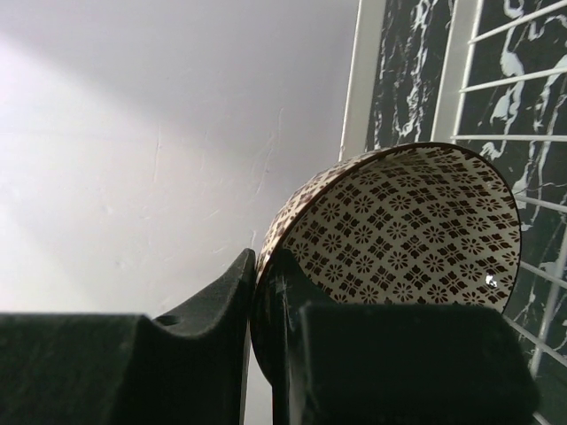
(1) Nearer to camera: the spot at pixel <67, 67>, or the spot at pixel <151, 282>? Return JSON.
Solution: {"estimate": "spot at pixel <67, 67>"}
(2) Of the spot at pixel <208, 207> and the spot at pixel <403, 216>, which is a longer way from the camera? Return JSON.
Solution: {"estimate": "spot at pixel <208, 207>"}
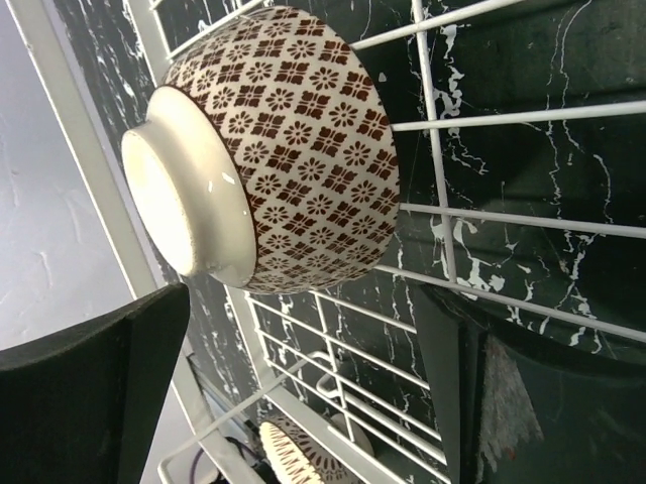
(3) Nearer to camera: the spot at pixel <28, 398>, or the spot at pixel <145, 145>? Return JSON.
Solution: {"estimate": "spot at pixel <28, 398>"}
(4) Of the spot at pixel <543, 164> and the spot at pixel <497, 328>, which is a longer way from the camera? Return JSON.
Solution: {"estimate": "spot at pixel <543, 164>"}
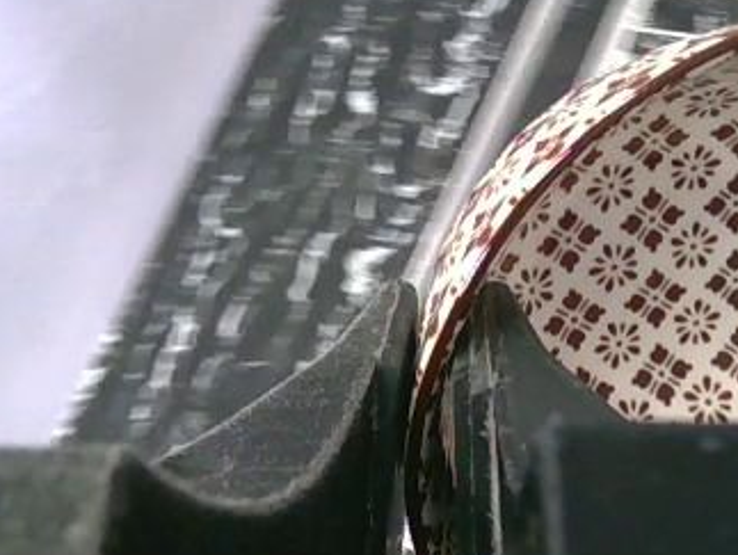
(5) Nearer to camera: the spot at pixel <725, 366>, or the spot at pixel <183, 343>? Return JSON.
Solution: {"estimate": "spot at pixel <725, 366>"}
(6) Of the spot at pixel <293, 318> and the spot at pixel <380, 318>, which is a longer way from the camera? Return JSON.
Solution: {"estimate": "spot at pixel <293, 318>"}
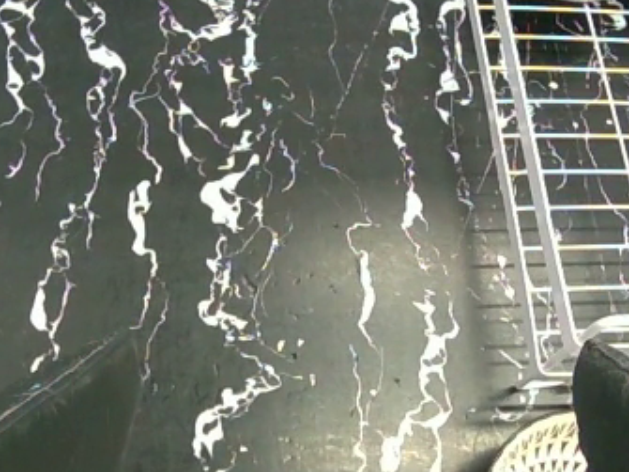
(7) Nearer to camera: the spot at pixel <536, 21>, or the spot at pixel <477, 254>? Return JSON.
Solution: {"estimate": "spot at pixel <477, 254>"}
